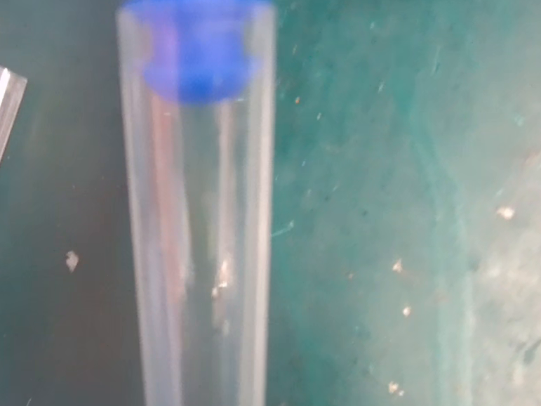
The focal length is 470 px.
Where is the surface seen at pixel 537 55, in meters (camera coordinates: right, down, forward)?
(0.070, -0.037, 0.140)

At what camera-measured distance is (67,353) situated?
0.16 m

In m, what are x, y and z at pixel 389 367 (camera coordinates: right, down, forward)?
(0.033, 0.044, 0.141)

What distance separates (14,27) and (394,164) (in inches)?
5.78

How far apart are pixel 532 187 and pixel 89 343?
0.468 feet

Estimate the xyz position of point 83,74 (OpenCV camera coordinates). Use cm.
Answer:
(-6.9, -4.3, 16.4)

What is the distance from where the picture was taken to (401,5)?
0.15 meters

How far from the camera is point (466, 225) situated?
0.459 feet

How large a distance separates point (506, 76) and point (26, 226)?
0.16 metres

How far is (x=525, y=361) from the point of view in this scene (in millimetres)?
135

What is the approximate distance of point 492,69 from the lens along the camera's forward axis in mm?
141

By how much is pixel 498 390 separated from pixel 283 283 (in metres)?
0.06

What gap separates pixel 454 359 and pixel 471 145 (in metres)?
0.06

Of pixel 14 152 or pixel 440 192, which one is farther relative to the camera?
pixel 14 152

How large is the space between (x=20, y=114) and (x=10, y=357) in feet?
0.28

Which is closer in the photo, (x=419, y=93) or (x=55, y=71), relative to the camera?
(x=419, y=93)

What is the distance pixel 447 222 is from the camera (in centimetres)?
14.1

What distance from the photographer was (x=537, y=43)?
0.14 meters

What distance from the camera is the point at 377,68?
0.481ft

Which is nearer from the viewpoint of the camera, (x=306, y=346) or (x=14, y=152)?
(x=306, y=346)

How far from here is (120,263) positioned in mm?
157
